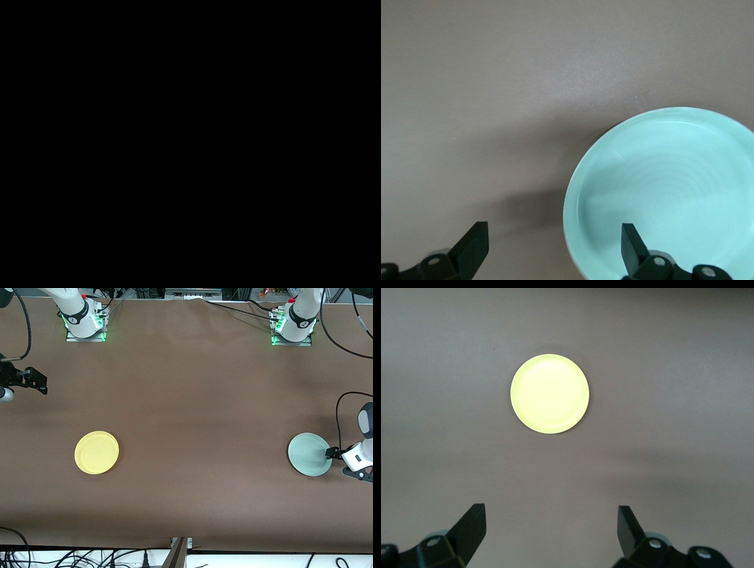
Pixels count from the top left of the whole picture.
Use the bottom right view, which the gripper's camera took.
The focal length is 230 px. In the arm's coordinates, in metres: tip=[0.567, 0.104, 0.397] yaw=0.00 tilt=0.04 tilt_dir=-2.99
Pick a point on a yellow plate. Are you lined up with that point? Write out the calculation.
Yellow plate: at (549, 394)
Going straight down, the gripper lands at: (569, 433)
Offset right in the picture ≈ -0.046 m
Offset up in the picture ≈ 0.095 m
Picture right, in the arm's axes = (cos(yaw), sin(yaw)) = (cos(0.00), sin(0.00)) = (1.000, 0.000)
Picture up, in the arm's axes = (-sin(yaw), cos(yaw)) = (0.000, 1.000)
Move = offset right × picture right + offset up × picture up = -0.046 × (1.000, 0.000) + 0.095 × (0.000, 1.000) = (-0.046, 0.095) m
Target = tip + move = (0.567, 0.104) + (-0.046, 0.095) = (0.521, 0.199) m
Distance to move = √((-0.046)² + 0.095²) = 0.106 m
Lined up (within 0.02 m)? 0.106 ≥ 0.02, so no
